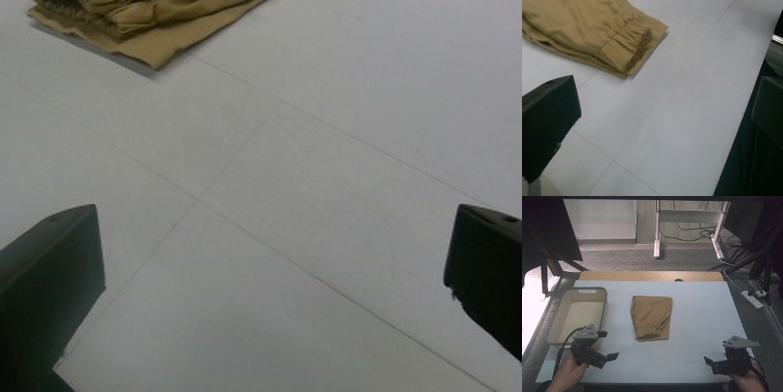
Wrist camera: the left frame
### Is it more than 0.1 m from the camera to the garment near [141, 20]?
Yes.

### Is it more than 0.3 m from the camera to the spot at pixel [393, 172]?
No.

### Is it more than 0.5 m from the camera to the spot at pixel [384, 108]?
No.

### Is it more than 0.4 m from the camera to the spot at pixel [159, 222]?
No.

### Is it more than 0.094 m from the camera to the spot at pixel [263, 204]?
Yes.

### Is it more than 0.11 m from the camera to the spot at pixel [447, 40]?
Yes.

